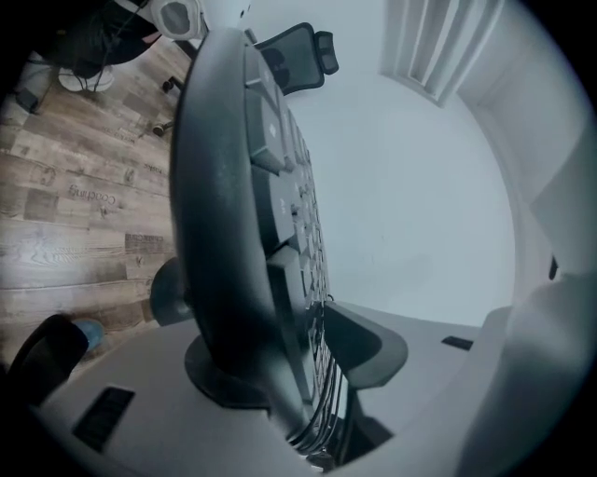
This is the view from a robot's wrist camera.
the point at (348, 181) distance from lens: 33.5 inches
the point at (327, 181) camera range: 34.7 inches
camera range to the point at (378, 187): 31.7 inches
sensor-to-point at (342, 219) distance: 33.4 inches
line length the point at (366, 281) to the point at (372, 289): 2.6 inches
